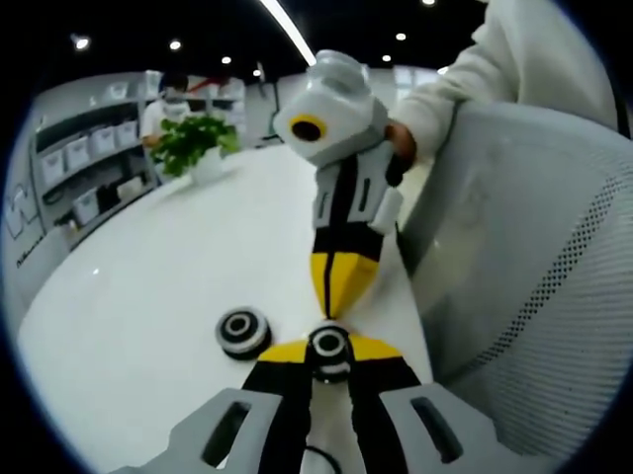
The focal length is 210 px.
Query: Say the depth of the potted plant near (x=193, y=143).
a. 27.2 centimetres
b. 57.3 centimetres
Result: b
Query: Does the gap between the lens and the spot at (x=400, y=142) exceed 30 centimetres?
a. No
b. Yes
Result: a
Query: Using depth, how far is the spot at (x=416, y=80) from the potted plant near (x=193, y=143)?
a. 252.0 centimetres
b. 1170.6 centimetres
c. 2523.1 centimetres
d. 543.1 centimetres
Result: d
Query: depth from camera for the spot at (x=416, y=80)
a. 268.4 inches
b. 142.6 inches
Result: b
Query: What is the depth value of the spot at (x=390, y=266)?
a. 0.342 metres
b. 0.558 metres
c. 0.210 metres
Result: c
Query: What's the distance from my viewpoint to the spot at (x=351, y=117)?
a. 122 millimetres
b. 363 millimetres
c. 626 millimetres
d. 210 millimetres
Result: a
